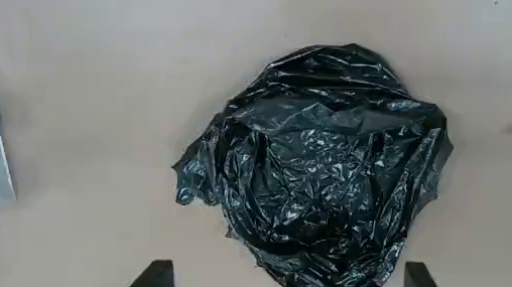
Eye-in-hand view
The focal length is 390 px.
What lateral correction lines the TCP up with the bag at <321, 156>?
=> 1.4 cm right
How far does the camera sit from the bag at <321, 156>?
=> 59.7 cm
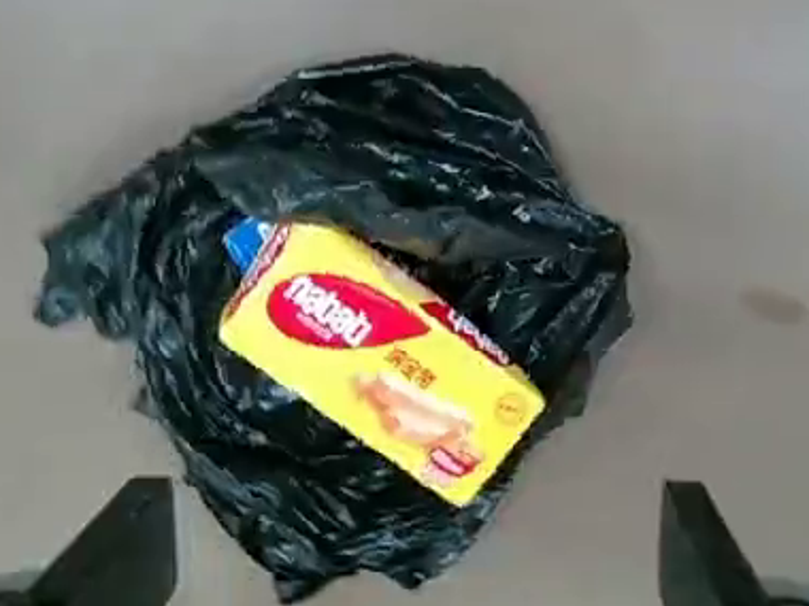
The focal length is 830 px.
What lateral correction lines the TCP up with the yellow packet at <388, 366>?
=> 4.8 cm left
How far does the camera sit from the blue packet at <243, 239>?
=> 54.1 cm
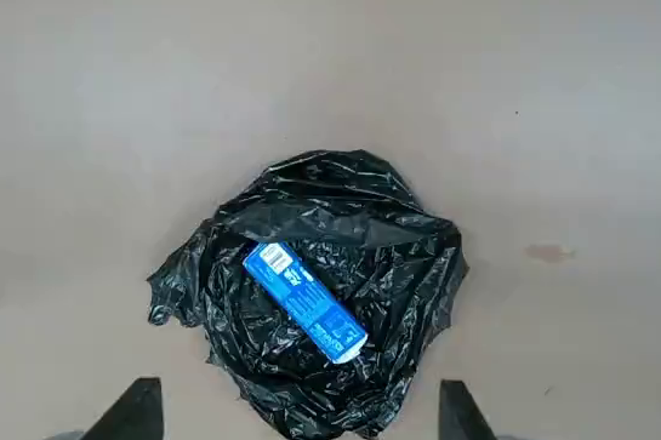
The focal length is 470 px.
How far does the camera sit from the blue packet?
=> 58.4 cm
